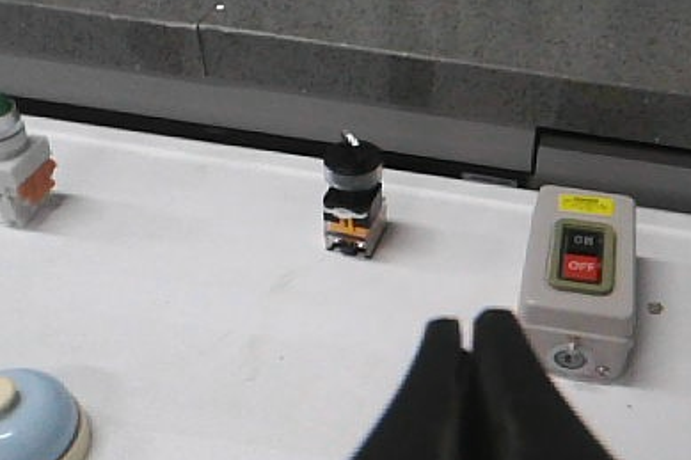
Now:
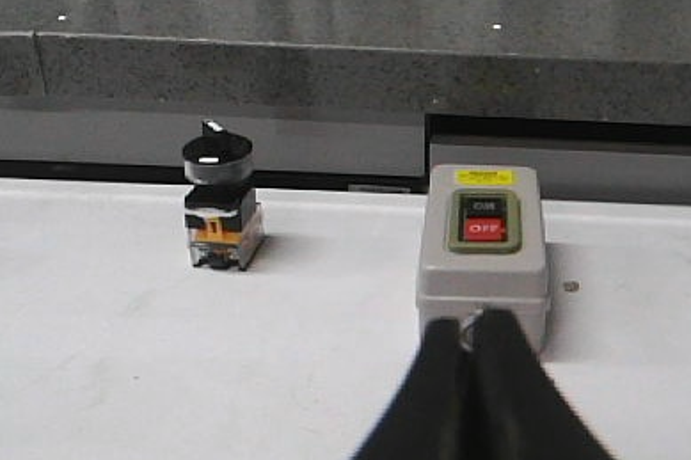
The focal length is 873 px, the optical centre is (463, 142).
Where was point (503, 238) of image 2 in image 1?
[598, 279]
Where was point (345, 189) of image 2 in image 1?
[458, 176]
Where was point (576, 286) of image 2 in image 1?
[659, 309]
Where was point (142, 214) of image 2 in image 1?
[285, 187]
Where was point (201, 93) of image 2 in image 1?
[339, 88]
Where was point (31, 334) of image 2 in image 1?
[197, 307]
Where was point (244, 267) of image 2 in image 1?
[369, 255]
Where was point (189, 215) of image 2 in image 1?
[326, 213]
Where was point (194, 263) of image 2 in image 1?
[328, 247]
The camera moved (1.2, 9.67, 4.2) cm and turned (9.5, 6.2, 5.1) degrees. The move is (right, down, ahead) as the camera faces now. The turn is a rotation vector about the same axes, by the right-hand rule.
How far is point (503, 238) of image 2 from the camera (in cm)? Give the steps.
Match in image 1: (598, 279)
Lens distortion: small
Without the rotation = (598, 279) rotated by (-9.5, -6.2, -5.1) degrees = (524, 421)
Parallax in y = 421 − 238 = 183 px
Pixels from centre = 421 − 142 = 279 px
Depth = (focal length × move down − pixels from centre × move ahead) / parallax = (873 × 9.67 − 279 × 4.2) / 183 = (8441.91 − 1171.8) / 183 = 7270.11 / 183 = 39.7 cm
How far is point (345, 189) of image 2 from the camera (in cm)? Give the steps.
Match in image 1: (458, 176)
Lens distortion: small
Without the rotation = (458, 176) rotated by (-9.5, -6.2, -5.1) degrees = (372, 329)
Parallax in y = 329 − 189 = 140 px
Pixels from centre = 329 − 142 = 187 px
Depth = (focal length × move down − pixels from centre × move ahead) / parallax = (873 × 9.67 − 187 × 4.2) / 140 = (8441.91 − 785.4) / 140 = 7656.51 / 140 = 54.7 cm
